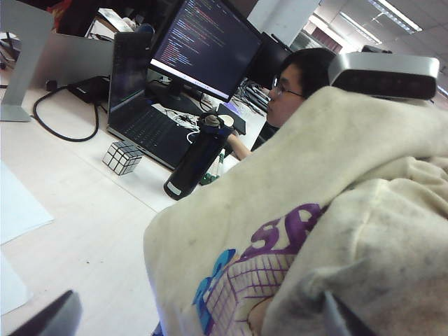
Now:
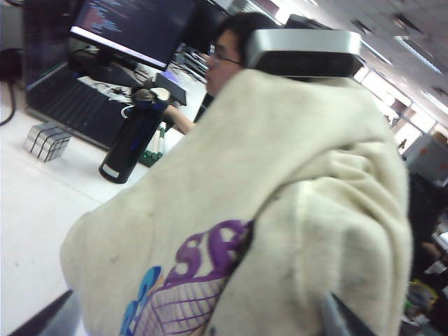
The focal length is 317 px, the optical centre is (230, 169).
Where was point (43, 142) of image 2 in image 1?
[120, 158]
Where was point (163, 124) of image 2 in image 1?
[223, 150]
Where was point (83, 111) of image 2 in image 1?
[154, 134]
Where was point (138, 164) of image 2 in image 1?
[198, 185]
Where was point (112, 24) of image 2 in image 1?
[185, 58]
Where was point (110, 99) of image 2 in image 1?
[177, 124]
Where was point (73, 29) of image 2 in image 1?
[152, 62]
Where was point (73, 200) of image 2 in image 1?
[139, 211]
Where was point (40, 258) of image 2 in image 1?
[108, 260]
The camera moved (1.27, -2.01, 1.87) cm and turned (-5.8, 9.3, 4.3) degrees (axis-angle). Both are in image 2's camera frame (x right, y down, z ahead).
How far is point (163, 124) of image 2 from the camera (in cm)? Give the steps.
Match in image 1: (223, 150)
Lens distortion: small
Without the rotation = (223, 150) rotated by (5.8, -9.3, -4.3) degrees = (168, 119)
Disparity in x = 168 − 163 = 5 px, too small to triangulate
Depth ≈ 127.1 cm
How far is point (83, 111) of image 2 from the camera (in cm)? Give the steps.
Match in image 1: (154, 134)
Lens distortion: small
Without the rotation = (154, 134) rotated by (5.8, -9.3, -4.3) degrees = (91, 106)
Disparity in x = 91 − 83 = 8 px, too small to triangulate
Depth ≈ 96.4 cm
